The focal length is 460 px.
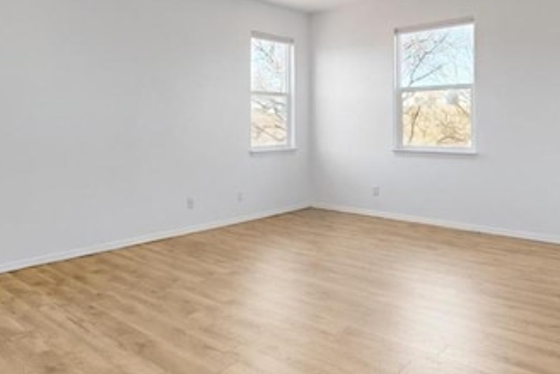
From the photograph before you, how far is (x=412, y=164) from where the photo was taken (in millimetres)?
5429

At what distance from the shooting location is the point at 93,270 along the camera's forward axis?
3.94 meters

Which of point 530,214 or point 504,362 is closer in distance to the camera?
point 504,362

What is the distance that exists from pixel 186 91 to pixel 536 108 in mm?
3652

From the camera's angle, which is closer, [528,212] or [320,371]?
[320,371]

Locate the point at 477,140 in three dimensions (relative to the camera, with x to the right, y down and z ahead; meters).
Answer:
(2.15, -0.52, 4.86)

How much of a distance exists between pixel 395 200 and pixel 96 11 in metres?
3.90

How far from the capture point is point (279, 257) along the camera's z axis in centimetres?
422

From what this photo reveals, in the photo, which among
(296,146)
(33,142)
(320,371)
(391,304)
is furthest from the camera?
(296,146)

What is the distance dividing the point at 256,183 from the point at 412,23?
2729 mm

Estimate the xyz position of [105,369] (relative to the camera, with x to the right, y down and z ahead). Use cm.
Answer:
(-83, 85, 240)

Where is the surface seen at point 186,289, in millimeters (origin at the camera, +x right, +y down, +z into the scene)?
(-654, 705, 3465)

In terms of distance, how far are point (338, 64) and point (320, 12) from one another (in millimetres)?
798

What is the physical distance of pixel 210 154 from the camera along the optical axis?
530cm

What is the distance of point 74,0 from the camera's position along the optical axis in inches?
158

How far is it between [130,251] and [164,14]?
2.40m

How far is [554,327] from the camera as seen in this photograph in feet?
8.91

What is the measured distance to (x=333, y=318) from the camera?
9.54 feet

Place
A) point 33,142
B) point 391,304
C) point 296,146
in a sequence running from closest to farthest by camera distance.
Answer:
point 391,304
point 33,142
point 296,146

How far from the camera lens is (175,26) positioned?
4.78 meters

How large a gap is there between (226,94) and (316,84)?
150 cm

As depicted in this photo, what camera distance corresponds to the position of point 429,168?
5.29 m
